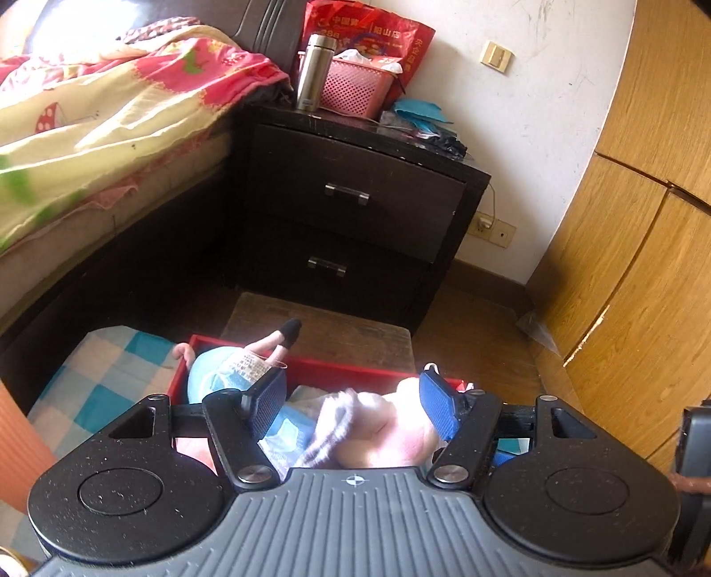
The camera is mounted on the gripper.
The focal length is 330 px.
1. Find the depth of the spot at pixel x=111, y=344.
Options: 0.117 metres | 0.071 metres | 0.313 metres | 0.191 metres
0.313 metres
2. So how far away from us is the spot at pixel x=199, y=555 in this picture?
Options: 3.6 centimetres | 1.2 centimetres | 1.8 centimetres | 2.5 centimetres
3.6 centimetres
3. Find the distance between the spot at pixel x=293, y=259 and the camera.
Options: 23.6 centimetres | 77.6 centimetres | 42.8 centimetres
77.6 centimetres
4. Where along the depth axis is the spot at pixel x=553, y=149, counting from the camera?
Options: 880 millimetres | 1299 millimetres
880 millimetres
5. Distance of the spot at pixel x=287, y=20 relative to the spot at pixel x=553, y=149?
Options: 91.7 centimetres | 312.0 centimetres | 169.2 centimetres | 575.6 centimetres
91.7 centimetres
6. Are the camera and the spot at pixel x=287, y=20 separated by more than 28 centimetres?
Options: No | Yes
Yes
